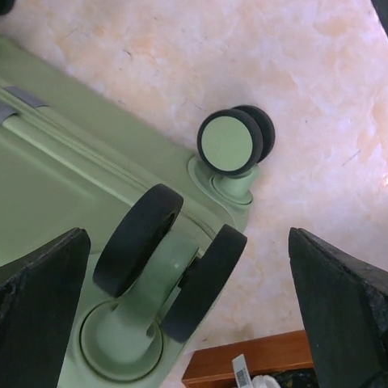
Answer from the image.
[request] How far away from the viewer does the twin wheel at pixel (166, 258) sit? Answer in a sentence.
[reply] From the look of it, the twin wheel at pixel (166, 258) is 0.151m from the camera.
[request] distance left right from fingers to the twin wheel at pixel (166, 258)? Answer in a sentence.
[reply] With respect to the gripper tips, the lateral displacement of the twin wheel at pixel (166, 258) is 0.009m left.
